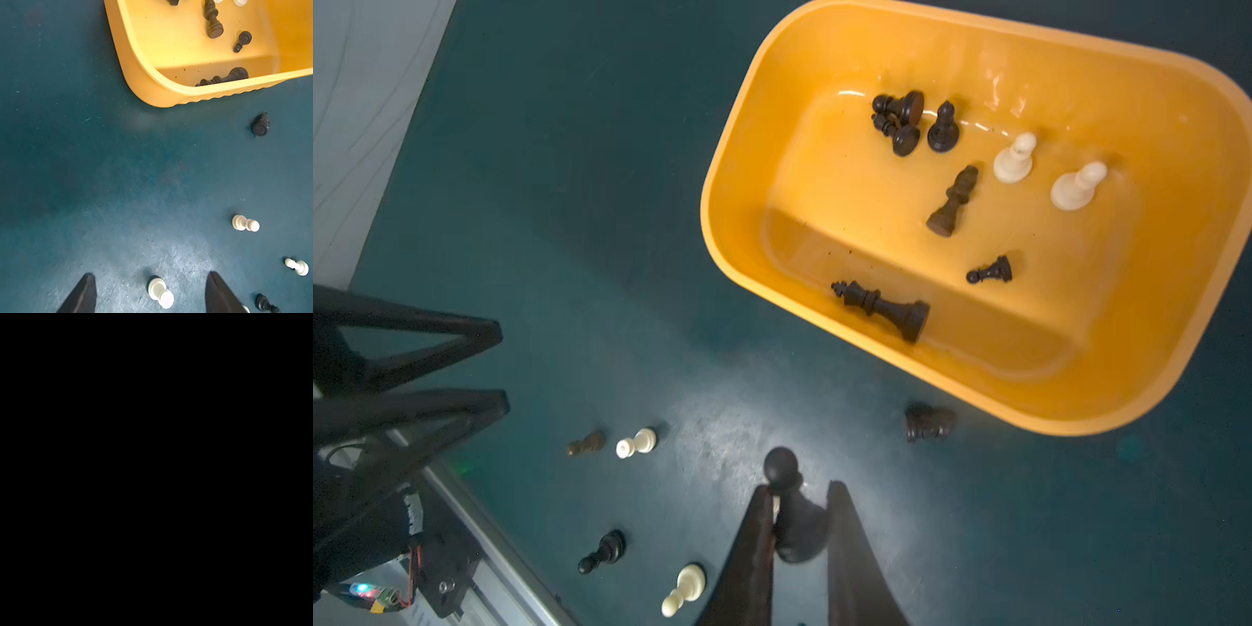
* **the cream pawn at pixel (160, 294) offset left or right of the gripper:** 0.3 inches to the right.
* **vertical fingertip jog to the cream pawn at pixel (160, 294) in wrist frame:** 3.3 inches down.
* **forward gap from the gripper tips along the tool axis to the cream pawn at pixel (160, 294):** 2.2 inches.
